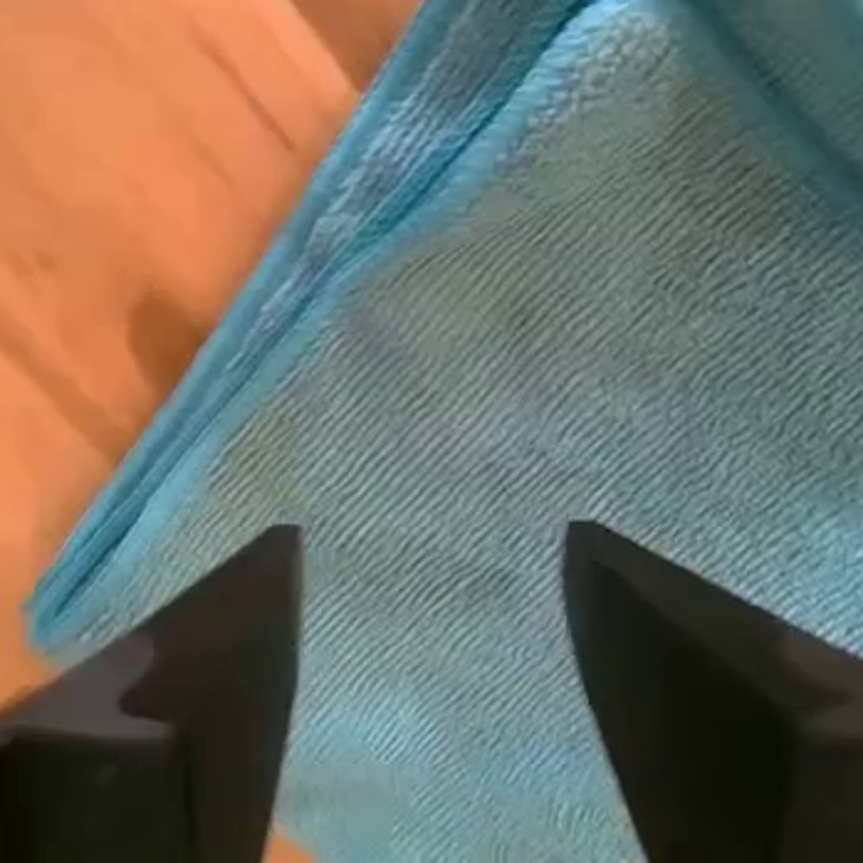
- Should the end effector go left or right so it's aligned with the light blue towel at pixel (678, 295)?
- Right.
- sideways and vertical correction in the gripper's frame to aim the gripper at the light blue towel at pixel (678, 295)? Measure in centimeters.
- Right by 5.2 cm and up by 2.4 cm.
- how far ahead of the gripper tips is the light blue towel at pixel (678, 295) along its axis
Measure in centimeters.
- Approx. 5.8 cm.
